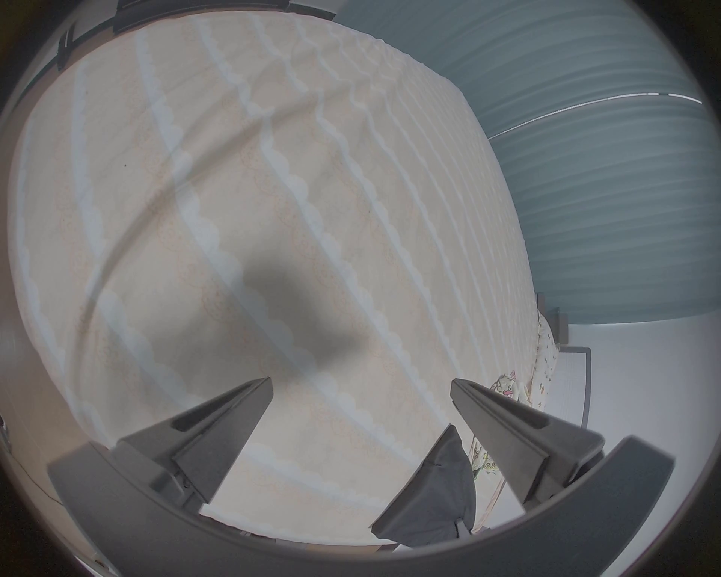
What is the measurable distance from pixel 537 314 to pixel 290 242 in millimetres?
1600

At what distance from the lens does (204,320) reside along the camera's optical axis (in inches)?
3.92

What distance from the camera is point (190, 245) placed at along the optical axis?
9.5 cm

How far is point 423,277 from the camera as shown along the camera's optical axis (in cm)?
23.2

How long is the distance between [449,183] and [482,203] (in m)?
0.189

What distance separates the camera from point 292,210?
138mm

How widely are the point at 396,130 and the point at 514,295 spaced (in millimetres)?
641

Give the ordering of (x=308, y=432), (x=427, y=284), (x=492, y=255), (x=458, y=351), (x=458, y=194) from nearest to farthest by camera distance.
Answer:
(x=308, y=432) → (x=427, y=284) → (x=458, y=351) → (x=458, y=194) → (x=492, y=255)

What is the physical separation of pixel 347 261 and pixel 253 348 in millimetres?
100

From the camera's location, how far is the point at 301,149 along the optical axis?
0.143m

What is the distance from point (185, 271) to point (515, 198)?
1649mm

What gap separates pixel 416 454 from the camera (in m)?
0.212

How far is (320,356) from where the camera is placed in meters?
0.146

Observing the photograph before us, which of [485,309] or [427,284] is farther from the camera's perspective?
[485,309]

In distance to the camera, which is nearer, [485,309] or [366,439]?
[366,439]

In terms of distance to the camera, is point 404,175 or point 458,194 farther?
point 458,194

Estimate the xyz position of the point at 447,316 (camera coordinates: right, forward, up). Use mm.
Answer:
(125, 262, -40)

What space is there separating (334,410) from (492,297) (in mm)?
425

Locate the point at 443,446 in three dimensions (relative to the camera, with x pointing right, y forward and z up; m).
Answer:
(0.134, 0.241, -0.249)

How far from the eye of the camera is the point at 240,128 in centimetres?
10.9

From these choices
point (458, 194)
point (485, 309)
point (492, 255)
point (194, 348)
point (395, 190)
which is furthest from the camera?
point (492, 255)

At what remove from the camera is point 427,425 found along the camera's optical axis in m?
0.227

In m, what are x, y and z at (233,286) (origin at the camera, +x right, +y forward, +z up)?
(-0.080, 0.112, 0.001)
